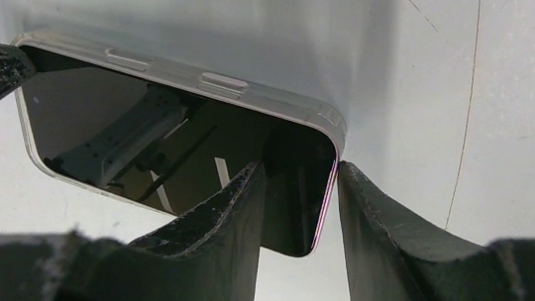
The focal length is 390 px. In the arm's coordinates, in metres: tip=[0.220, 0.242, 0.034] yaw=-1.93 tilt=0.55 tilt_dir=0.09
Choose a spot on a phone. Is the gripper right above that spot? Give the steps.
Phone: at (153, 132)
Spot straight below the gripper: (302, 153)
Gap right in the picture ≈ -0.068 m
Gap up in the picture ≈ 0.001 m
Picture right, in the arm's axes = (cos(yaw), sin(yaw)) = (cos(-1.93), sin(-1.93)) = (-0.352, -0.936)
Picture up, in the arm's axes = (-sin(yaw), cos(yaw)) = (0.936, -0.352)
Move = gap right × picture right + gap up × picture up = -0.068 × (-0.352, -0.936) + 0.001 × (0.936, -0.352) = (0.025, 0.063) m
New position = tip + move = (0.220, 0.242) + (0.025, 0.063) = (0.245, 0.305) m
Length of the move = √(0.025² + 0.063²) = 0.068 m
Lined up (within 0.02 m)? 0.068 ≥ 0.02, so no
